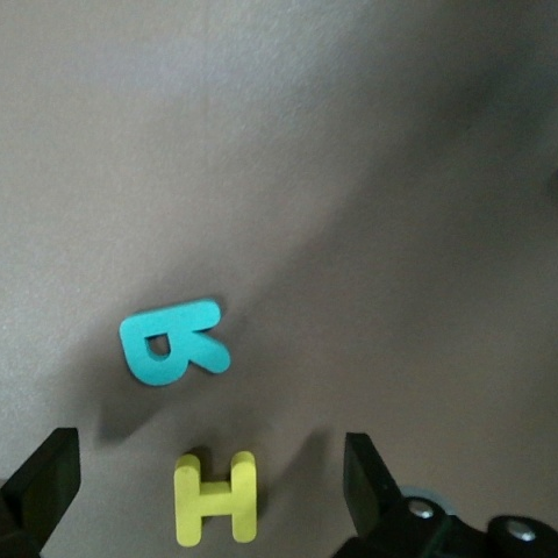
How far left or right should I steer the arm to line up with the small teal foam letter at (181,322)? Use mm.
9 millimetres to the left
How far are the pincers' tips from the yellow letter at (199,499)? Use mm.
16 millimetres
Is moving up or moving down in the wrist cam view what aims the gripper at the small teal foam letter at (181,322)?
up
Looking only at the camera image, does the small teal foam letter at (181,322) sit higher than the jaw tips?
yes
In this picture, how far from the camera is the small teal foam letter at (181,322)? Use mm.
151 millimetres
